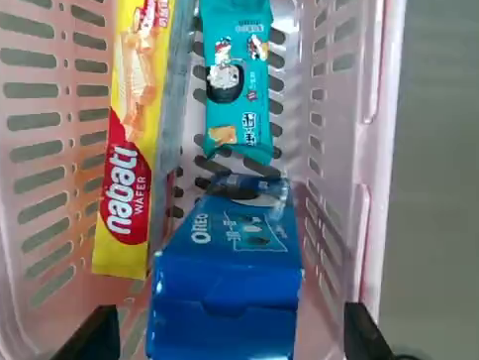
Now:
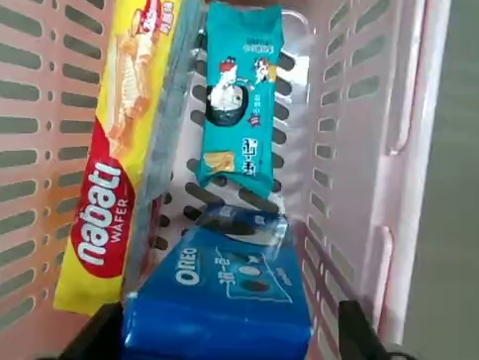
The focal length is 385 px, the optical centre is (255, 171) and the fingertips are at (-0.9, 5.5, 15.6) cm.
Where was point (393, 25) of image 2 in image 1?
[361, 9]
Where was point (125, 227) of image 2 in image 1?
[145, 200]
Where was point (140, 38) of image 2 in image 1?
[141, 33]
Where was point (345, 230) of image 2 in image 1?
[335, 189]
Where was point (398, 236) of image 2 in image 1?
[374, 193]
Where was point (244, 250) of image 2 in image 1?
[249, 212]
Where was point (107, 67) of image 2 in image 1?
[115, 61]
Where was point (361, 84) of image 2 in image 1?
[341, 60]
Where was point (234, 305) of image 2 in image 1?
[240, 256]
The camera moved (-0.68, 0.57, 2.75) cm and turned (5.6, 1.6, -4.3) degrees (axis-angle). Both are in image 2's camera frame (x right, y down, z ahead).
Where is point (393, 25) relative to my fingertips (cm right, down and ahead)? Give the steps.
In image 1: (361, 9)
Lens distortion: small
Without the rotation = (361, 9) rotated by (-5.6, -1.6, 4.3) degrees = (356, 60)
Parallax in x = 356 - 393 = -37 px
Pixels from centre = 356 - 255 = 101 px
Depth = (focal length * move right - pixels from centre * move ahead) / parallax = (385 * (-0.68) - 101 * 2.75) / (-37) = (-261.8 - 277.75) / (-37) = -539.55 / (-37) = 14.6 cm
Right of the camera = (x - centre x) * depth / focal length = (393 - 255) * 14.6 / 385 = 5.2 cm
Down from the camera = (y - centre y) * depth / focal length = (25 - 171) * 14.6 / 385 = -5.5 cm
Offset = (right, down, depth) - fingertips = (5.2, -5.5, 14.6) - (-0.9, 5.5, 15.6) = (6.1, -11.0, -1.0) cm
Between the fingers? no
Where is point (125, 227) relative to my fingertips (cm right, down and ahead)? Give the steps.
In image 1: (145, 200)
Lens distortion: small
Without the rotation = (145, 200) rotated by (-5.6, -1.6, 4.3) degrees = (129, 230)
Parallax in x = 129 - 125 = 4 px, too small to triangulate
Estimated depth ≈ 20.2 cm
Right of the camera = (x - centre x) * depth / focal length = (125 - 255) * 20.2 / 385 = -6.8 cm
Down from the camera = (y - centre y) * depth / focal length = (227 - 171) * 20.2 / 385 = 2.9 cm
Offset = (right, down, depth) - fingertips = (-6.8, 2.9, 20.2) - (-0.9, 5.5, 15.6) = (-5.9, -2.6, 4.6) cm
Between the fingers? no
